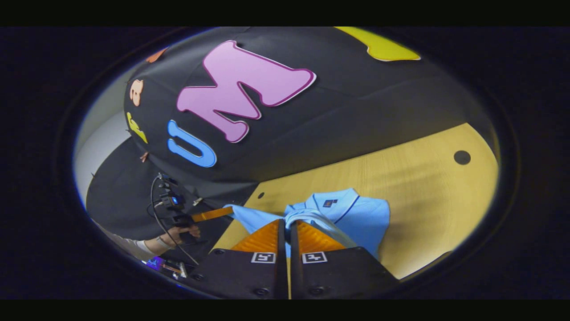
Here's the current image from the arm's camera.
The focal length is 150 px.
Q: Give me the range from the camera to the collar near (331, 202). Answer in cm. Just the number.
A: 40.4
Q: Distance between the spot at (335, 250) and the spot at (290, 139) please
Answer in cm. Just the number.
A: 44.8
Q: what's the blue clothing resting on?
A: the blue shirt is on the wooden table.
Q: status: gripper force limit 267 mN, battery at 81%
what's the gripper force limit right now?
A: 267 mN
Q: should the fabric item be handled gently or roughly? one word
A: gently
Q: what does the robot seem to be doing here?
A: folding a shirt
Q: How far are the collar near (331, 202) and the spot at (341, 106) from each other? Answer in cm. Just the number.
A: 31.5
